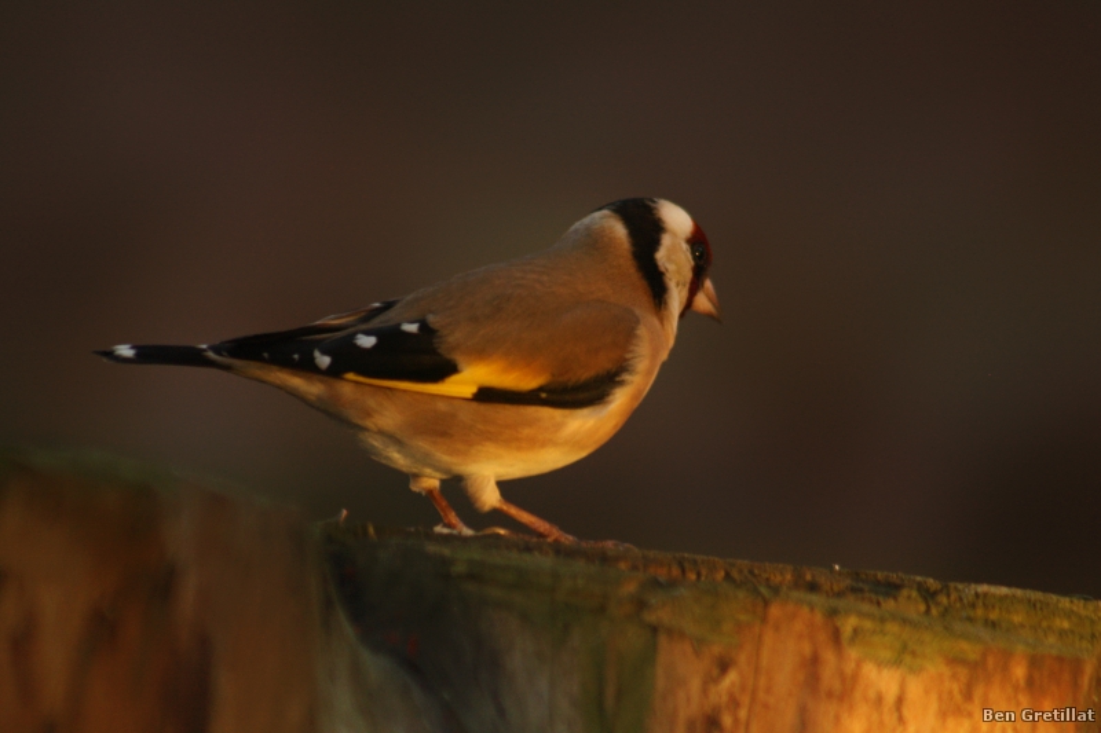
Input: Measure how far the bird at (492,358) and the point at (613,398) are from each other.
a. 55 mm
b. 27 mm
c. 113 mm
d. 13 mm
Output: b
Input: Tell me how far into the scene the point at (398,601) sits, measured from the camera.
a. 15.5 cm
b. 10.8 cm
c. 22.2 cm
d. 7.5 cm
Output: c
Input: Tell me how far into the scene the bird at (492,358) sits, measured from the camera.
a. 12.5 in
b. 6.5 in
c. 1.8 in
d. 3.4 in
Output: a
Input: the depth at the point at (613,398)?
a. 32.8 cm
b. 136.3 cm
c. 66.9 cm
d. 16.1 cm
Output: a
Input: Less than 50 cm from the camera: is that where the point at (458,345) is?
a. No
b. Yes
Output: b
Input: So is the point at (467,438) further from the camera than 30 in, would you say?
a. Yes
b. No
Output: b
